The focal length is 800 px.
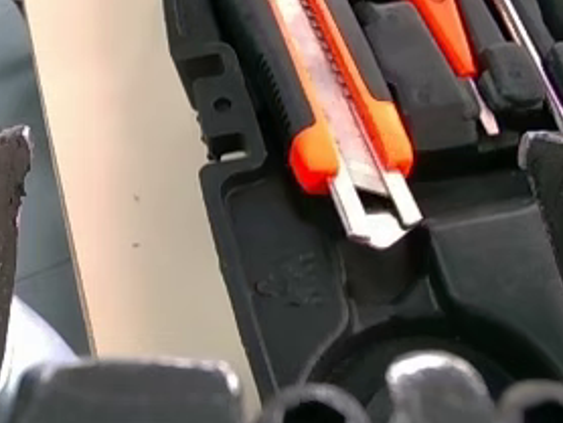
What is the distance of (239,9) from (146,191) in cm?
5.8

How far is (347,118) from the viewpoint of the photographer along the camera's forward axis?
207mm

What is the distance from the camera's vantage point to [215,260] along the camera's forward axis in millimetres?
213

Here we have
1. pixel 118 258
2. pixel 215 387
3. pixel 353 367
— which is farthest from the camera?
pixel 118 258

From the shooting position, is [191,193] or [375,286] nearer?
[375,286]

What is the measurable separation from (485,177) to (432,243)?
1.48 inches

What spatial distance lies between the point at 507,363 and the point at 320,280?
44 millimetres

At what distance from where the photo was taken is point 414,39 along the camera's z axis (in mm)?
222

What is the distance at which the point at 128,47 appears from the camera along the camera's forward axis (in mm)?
252

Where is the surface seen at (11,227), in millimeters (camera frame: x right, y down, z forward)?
(-32, 2, 94)

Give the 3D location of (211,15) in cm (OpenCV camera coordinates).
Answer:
(-2.0, -5.7, 22.8)

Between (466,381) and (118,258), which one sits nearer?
(466,381)

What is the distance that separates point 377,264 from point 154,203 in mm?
66

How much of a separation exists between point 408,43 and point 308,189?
0.057 m

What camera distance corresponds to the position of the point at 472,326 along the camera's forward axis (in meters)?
0.185

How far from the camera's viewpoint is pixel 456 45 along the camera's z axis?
22.6 cm

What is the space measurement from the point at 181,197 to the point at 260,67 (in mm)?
42

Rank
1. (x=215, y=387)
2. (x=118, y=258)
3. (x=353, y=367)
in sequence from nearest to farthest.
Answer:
1. (x=215, y=387)
2. (x=353, y=367)
3. (x=118, y=258)

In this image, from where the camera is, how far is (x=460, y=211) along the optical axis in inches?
7.84

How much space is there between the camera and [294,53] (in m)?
0.214

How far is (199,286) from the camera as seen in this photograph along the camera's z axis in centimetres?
21.0

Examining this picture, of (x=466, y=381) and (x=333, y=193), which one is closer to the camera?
(x=466, y=381)

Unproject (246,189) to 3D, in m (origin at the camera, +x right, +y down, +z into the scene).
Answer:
(-0.009, -0.006, 0.198)
